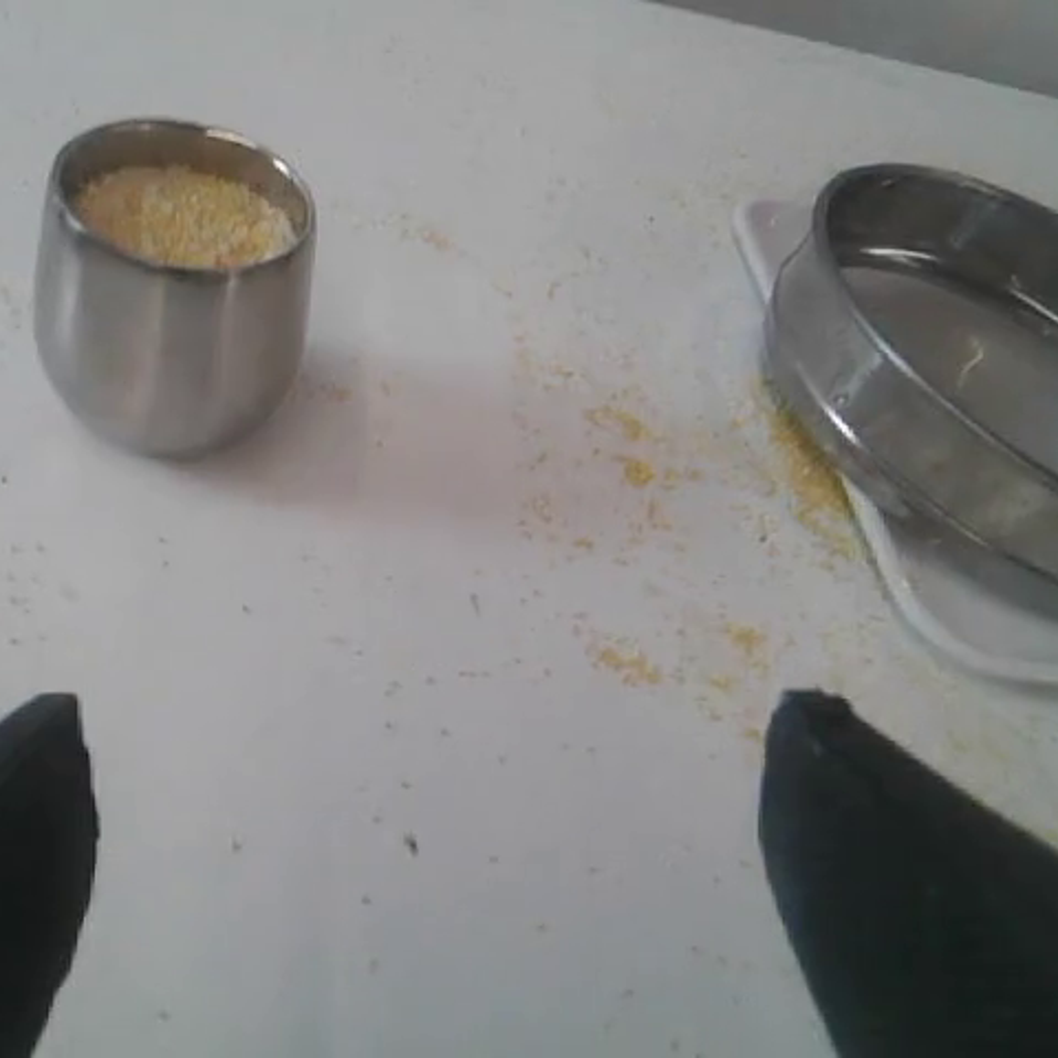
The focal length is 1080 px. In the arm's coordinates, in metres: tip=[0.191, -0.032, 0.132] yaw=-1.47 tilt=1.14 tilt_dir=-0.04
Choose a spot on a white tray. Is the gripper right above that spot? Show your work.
White tray: at (999, 638)
Where the gripper would land: below the image
Error right in the image ≈ 0.233 m
Error up in the image ≈ 0.150 m
Image right, in the arm's axes = (cos(yaw), sin(yaw)) = (cos(-1.47), sin(-1.47)) = (0.101, -0.995)
Image up, in the arm's axes = (-sin(yaw), cos(yaw)) = (0.995, 0.101)
Move = error right × image right + error up × image up = 0.233 × (0.101, -0.995) + 0.150 × (0.995, 0.101) = (0.173, -0.217) m
Goal = tip + move = (0.191, -0.032) + (0.173, -0.217) = (0.364, -0.249) m
Length of the move = √(0.173² + (-0.217)²) = 0.278 m
Lined up (within 0.02 m)? 0.278 ≥ 0.02, so no
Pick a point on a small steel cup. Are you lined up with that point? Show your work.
Small steel cup: at (170, 362)
Where the gripper would land: below the image
Error right in the image ≈ -0.041 m
Error up in the image ≈ 0.151 m
Image right, in the arm's axes = (cos(yaw), sin(yaw)) = (cos(-1.47), sin(-1.47)) = (0.101, -0.995)
Image up, in the arm's axes = (-sin(yaw), cos(yaw)) = (0.995, 0.101)
Move = error right × image right + error up × image up = -0.041 × (0.101, -0.995) + 0.151 × (0.995, 0.101) = (0.146, 0.056) m
Goal = tip + move = (0.191, -0.032) + (0.146, 0.056) = (0.337, 0.024) m
Length of the move = √(0.146² + 0.056²) = 0.156 m
Lined up (within 0.02 m)? 0.156 ≥ 0.02, so no
